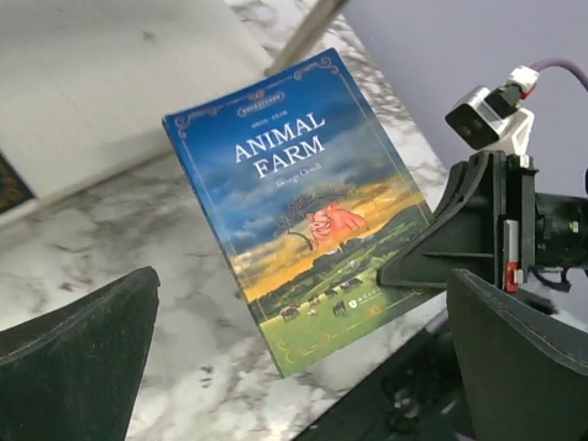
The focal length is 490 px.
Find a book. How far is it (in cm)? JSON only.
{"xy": [310, 198], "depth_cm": 34.3}
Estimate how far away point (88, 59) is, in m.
0.42
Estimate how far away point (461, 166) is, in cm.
36.6
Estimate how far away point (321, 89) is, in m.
0.37
